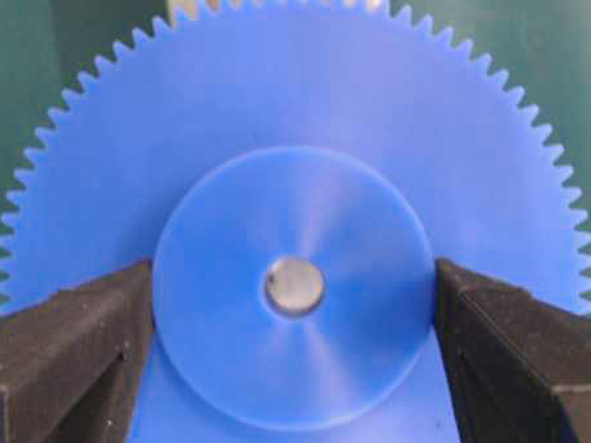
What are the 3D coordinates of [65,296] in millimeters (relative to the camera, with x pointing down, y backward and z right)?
(12, -135, -37)

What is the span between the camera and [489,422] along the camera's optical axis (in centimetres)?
12.8

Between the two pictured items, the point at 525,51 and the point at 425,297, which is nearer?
the point at 425,297

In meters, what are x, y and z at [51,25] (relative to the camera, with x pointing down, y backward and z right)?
(-0.059, -0.253, -0.074)

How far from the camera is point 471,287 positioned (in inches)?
5.54

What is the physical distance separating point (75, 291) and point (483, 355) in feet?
0.224

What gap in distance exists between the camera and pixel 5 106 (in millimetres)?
257

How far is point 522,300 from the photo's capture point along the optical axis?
0.130 m

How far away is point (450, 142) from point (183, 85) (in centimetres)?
5.4

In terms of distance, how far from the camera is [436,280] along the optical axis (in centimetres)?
16.1

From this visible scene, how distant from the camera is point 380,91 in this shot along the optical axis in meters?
0.163

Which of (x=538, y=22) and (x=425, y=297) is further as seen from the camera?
(x=538, y=22)

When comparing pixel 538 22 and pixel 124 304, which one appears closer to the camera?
pixel 124 304

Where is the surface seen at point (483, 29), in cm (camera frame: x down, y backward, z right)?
(-5.4, -23.3, 5.3)

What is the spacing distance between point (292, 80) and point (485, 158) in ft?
0.134

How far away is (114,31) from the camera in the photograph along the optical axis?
250 millimetres

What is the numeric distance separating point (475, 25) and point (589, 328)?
0.137m

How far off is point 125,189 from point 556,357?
3.62 inches

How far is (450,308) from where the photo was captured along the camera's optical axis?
14.8 centimetres

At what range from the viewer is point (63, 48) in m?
0.253
